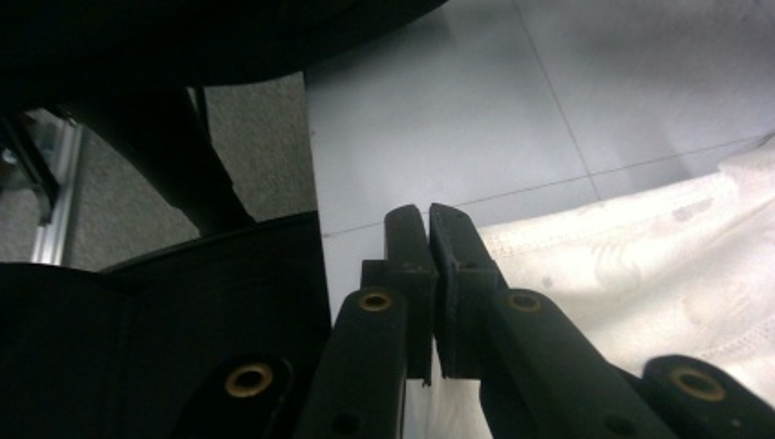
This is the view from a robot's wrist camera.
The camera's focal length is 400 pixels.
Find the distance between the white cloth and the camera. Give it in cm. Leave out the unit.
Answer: 13.2
